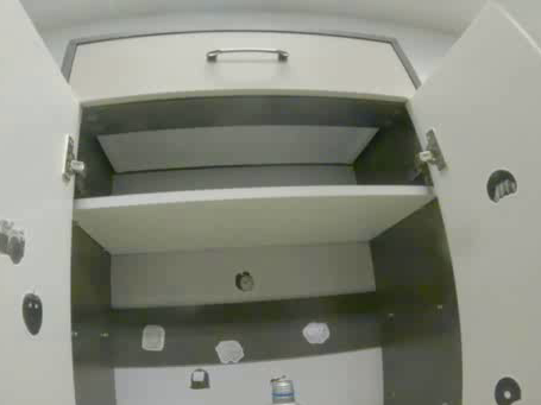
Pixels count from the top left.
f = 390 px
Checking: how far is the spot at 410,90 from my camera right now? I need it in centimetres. 54.5 cm from the camera.
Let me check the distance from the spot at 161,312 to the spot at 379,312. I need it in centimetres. It comes to 38.4 cm.
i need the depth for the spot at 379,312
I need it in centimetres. I'd say 63.7 cm.
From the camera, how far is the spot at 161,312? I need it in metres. Around 0.575 m.
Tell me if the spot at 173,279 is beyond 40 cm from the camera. Yes
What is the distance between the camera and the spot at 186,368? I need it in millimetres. Close to 544 mm.
